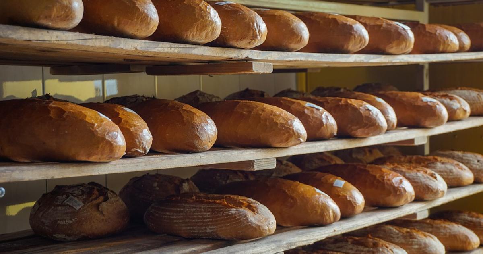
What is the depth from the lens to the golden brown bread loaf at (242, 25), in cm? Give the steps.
Edges: (212, 41), (264, 41)
True size parallel to the image plane ≈ 19.5 cm
Size in the image = 264 - 212 = 52 px
Focal length ≈ 630 px
Distance = focal length × true size / size in the image = 630 × 19.5 / 52 = 236.2 cm
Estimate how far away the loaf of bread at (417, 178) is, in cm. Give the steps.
Edges: (381, 165), (446, 193)
True size parallel to the image plane ≈ 36.9 cm
Size in the image = √((446 - 381)² + (193 - 165)²) = 71 px
Distance = focal length × true size / size in the image = 630 × 36.9 / 71 = 327.4 cm
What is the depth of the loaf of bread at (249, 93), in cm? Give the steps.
Edges: (225, 97), (268, 95)
True size parallel to the image plane ≈ 22.1 cm
Size in the image = √((268 - 225)² + (97 - 95)²) = 43 px
Distance = focal length × true size / size in the image = 630 × 22.1 / 43 = 323.8 cm
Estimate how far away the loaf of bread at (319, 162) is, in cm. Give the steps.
Edges: (288, 159), (344, 162)
True size parallel to the image plane ≈ 32.3 cm
Size in the image = √((344 - 288)² + (162 - 159)²) = 56 px
Distance = focal length × true size / size in the image = 630 × 32.3 / 56 = 363.4 cm
